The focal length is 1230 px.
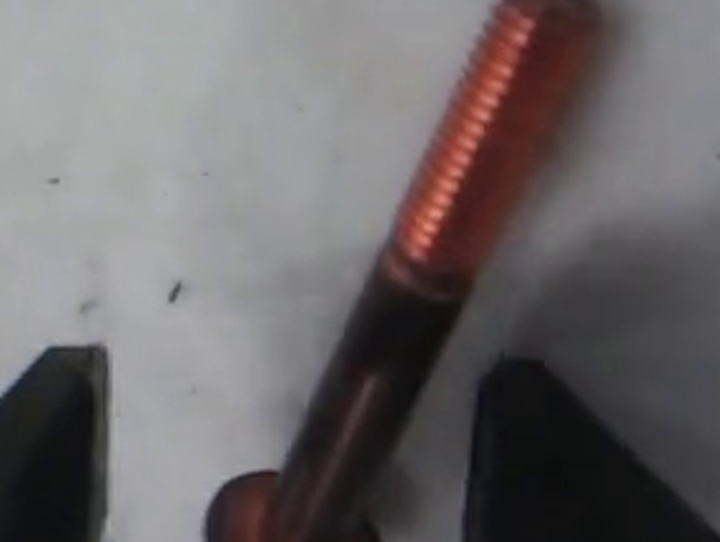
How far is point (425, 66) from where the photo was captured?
12.1cm

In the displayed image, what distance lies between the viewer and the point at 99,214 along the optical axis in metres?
0.148

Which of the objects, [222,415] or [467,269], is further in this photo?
[222,415]

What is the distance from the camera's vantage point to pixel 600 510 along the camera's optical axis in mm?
94

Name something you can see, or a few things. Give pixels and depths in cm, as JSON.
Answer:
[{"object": "copper-coloured bolt", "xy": [402, 302], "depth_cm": 12.1}]

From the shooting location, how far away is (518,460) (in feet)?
0.345

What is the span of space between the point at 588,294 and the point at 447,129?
22 millimetres

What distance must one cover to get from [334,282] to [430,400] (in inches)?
0.63

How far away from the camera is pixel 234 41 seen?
0.425 feet

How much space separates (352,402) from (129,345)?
0.037m

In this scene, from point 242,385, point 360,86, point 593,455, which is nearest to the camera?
point 593,455

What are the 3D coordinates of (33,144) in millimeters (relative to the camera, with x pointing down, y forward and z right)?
(-15, 148, -40)

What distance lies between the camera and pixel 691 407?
122 millimetres

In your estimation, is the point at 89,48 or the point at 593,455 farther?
the point at 89,48

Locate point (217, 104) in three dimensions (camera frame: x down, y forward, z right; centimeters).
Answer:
(-1.8, 13.4, -1.6)

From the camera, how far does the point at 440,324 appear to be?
12.2cm

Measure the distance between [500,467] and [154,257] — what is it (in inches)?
2.40

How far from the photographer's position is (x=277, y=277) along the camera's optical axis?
5.47 inches
